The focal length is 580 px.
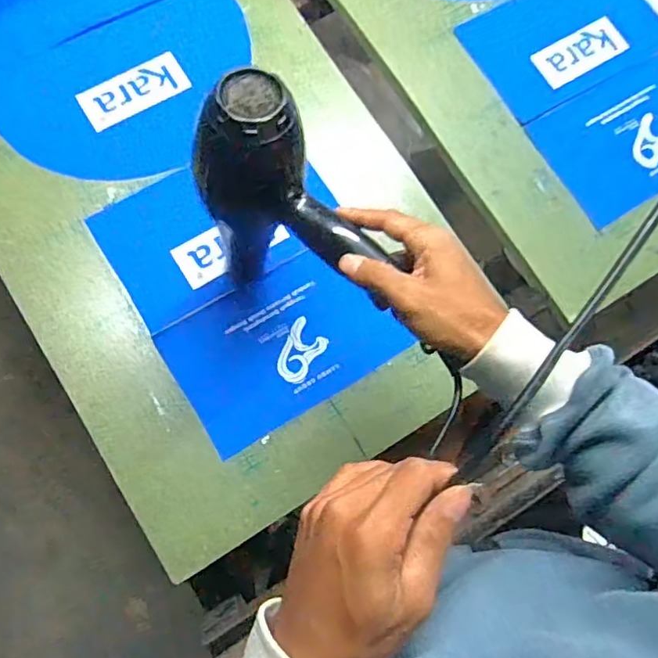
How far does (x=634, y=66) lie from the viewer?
756 millimetres

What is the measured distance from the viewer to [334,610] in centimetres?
27.9

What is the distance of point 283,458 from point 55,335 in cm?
26.7

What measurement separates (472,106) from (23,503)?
120.6cm

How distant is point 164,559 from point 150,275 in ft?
0.95

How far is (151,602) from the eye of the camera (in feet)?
4.14

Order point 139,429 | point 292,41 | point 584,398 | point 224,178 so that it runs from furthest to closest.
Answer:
point 292,41
point 139,429
point 224,178
point 584,398

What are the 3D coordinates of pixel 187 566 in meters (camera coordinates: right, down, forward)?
(-0.138, 0.230, 0.534)

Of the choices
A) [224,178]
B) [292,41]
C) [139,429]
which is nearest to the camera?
[224,178]

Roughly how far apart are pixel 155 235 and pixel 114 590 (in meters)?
0.99

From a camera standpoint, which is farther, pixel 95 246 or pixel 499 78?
pixel 499 78

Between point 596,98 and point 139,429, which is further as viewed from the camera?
point 596,98

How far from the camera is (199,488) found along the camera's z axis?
0.56 meters

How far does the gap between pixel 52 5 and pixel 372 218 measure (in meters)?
0.54

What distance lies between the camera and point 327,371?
1.974ft

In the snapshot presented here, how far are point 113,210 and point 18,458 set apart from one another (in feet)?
2.98

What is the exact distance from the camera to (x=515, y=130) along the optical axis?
2.333ft

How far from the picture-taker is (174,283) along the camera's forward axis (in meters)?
0.60

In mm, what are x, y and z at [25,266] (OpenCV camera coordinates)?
(-321, -65, 581)

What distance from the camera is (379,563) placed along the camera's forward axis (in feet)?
0.91

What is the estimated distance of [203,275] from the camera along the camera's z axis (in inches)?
23.89

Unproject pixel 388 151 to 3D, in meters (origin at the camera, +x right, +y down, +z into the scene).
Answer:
(0.063, -0.198, 0.665)
